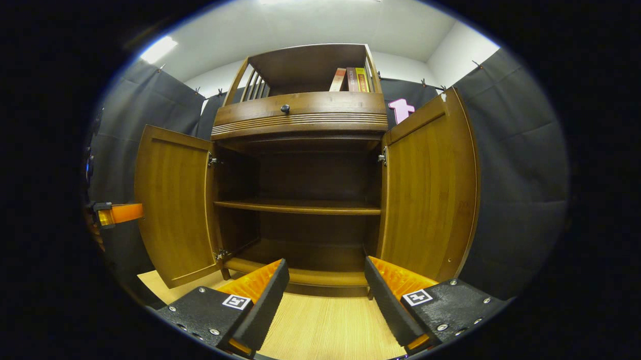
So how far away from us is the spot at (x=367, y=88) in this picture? 56.7 cm.
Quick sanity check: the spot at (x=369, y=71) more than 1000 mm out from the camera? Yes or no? no
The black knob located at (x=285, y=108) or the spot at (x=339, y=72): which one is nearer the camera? The black knob located at (x=285, y=108).
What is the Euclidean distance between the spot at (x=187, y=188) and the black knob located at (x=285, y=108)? Just about 39.5 cm.
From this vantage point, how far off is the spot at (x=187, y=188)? Its depth is about 37.3 cm.
